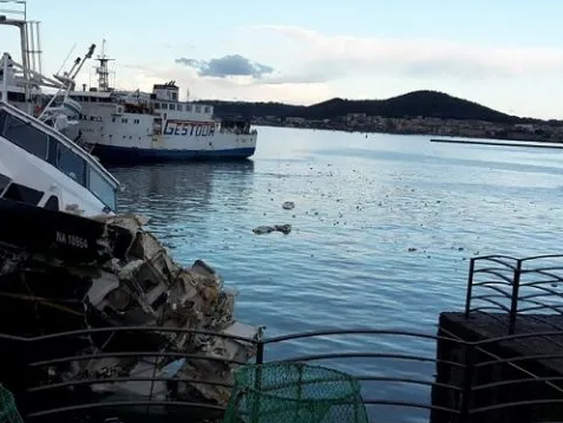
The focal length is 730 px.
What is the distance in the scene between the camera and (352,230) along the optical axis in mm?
37381

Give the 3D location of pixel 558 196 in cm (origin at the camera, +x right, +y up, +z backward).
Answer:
(2421, 126, -6621)

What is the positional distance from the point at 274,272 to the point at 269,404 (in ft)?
69.6

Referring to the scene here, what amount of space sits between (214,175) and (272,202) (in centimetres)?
1936

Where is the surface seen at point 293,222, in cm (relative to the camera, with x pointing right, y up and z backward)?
(62, -60, -3920)

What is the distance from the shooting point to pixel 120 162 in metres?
72.3

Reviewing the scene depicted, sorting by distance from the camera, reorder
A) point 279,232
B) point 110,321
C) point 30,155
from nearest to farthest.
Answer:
point 110,321 < point 30,155 < point 279,232

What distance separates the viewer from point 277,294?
22.7 metres

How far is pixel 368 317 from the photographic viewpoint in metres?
21.0

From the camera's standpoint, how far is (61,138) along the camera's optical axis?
17.8m

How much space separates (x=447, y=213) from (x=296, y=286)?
25856 millimetres

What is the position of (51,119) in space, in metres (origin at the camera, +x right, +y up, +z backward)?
(-7.34, 2.92, -22.91)

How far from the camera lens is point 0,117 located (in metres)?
17.2

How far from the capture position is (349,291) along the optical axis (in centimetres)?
2399

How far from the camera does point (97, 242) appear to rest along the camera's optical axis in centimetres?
1349

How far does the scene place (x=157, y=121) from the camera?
245ft

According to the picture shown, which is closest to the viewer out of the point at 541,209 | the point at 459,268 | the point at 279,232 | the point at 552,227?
the point at 459,268

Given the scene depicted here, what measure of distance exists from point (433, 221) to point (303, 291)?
69.8 ft

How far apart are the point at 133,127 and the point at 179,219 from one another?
3639cm

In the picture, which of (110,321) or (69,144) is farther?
(69,144)

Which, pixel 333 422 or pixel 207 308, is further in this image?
pixel 207 308

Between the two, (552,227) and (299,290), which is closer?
(299,290)

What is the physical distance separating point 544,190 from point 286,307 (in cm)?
5692
